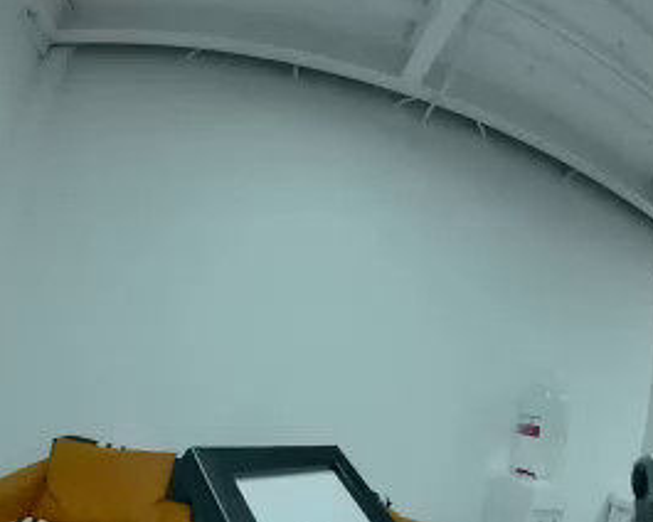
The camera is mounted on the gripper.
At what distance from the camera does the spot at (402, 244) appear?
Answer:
The depth is 6.3 feet.
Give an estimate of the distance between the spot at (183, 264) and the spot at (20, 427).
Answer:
3.6 feet
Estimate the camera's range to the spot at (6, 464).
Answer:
It's about 3.7 feet away.
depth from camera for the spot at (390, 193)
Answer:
Around 6.5 feet.
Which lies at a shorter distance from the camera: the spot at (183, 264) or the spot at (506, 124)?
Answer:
It looks like the spot at (183, 264) is nearer.
